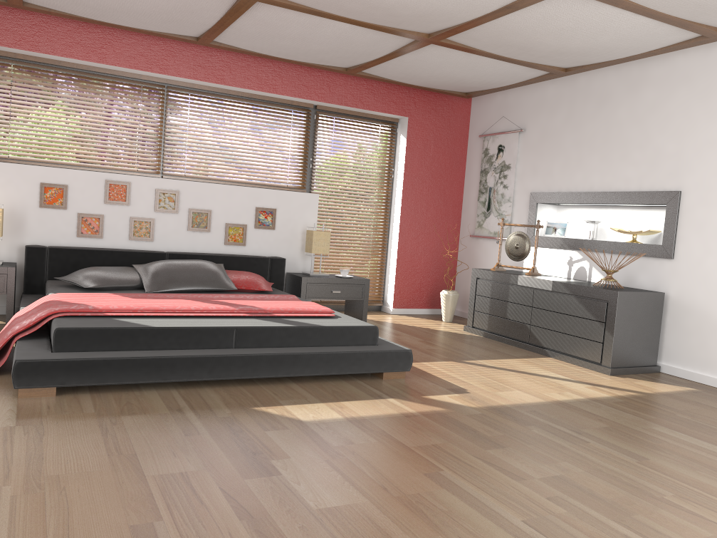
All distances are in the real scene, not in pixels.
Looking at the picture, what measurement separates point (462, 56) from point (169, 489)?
164 inches

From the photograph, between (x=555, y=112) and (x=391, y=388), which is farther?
(x=555, y=112)

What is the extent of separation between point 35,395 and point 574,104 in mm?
4852

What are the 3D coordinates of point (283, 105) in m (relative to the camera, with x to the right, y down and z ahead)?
(-0.74, -1.61, 6.23)

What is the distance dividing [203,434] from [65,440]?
530mm

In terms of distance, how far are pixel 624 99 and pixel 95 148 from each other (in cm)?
450

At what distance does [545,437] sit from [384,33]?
317 cm

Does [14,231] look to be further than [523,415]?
Yes

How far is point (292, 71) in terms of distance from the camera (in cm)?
604

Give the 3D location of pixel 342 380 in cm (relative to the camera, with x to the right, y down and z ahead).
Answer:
(-10, 67, 377)

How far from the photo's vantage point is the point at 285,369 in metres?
3.54

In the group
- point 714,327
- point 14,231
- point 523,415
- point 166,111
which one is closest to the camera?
point 523,415

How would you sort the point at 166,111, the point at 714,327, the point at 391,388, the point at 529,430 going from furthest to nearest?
the point at 166,111
the point at 714,327
the point at 391,388
the point at 529,430

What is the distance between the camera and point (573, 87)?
18.7 feet

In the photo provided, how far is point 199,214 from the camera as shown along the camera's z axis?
223 inches

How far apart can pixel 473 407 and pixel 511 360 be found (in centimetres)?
150

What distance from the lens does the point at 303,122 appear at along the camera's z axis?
252 inches

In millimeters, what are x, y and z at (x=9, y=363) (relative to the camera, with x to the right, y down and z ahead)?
(-1968, 534, 3567)

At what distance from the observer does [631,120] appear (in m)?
5.13

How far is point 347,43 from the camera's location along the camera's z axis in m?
4.93

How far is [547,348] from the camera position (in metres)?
5.12

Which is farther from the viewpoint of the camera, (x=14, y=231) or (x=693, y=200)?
(x=14, y=231)

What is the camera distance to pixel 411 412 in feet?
10.6
